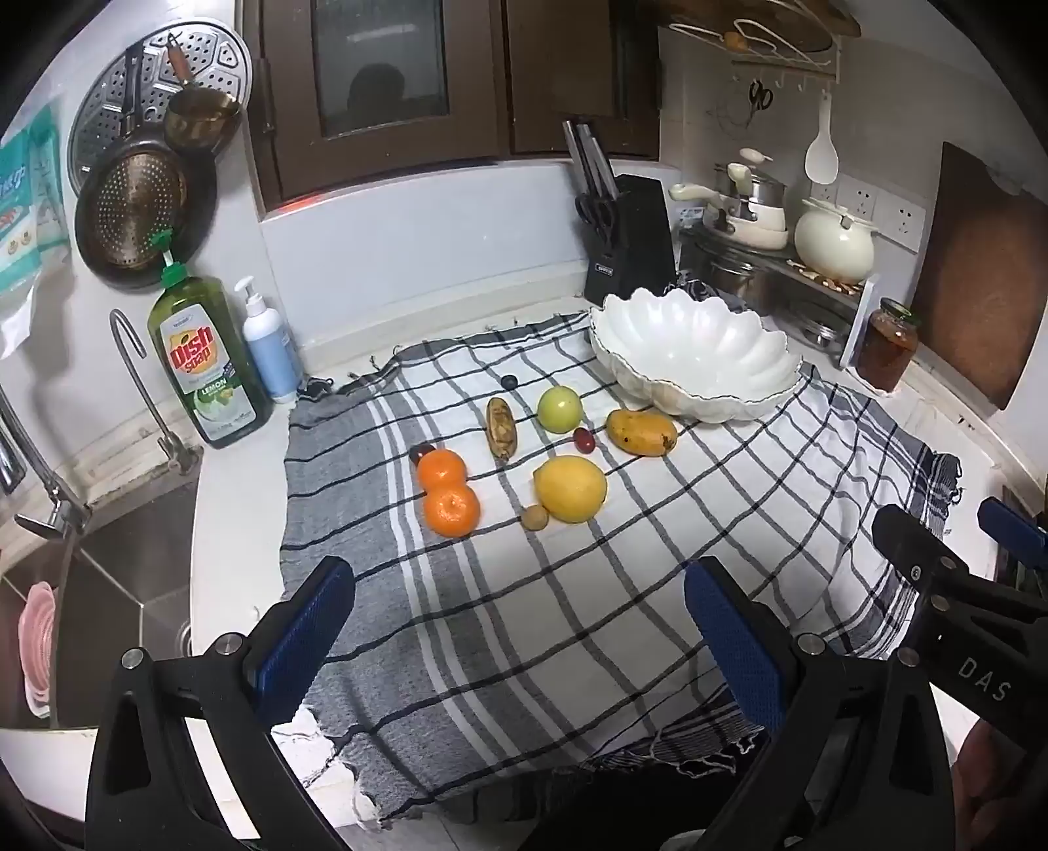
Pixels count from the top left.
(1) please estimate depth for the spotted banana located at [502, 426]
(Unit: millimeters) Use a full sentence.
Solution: In this image, the depth of the spotted banana located at [502, 426] is roughly 406 millimeters.
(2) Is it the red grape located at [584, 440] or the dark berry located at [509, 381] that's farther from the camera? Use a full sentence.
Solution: Of the red grape located at [584, 440] and the dark berry located at [509, 381], the one sitting further away is the dark berry.
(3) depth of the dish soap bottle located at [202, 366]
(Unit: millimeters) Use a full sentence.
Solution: The range from the camera to the dish soap bottle located at [202, 366] is 369 millimeters.
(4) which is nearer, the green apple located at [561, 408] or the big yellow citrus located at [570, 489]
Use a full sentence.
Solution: Of the green apple located at [561, 408] and the big yellow citrus located at [570, 489], the lower depth value goes to the big yellow citrus.
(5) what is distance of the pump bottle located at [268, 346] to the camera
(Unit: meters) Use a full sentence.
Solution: Measured from the camera, the pump bottle located at [268, 346] is 0.443 meters away.
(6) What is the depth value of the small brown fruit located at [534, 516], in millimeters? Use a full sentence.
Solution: The camera is separated from the small brown fruit located at [534, 516] by 333 millimeters.
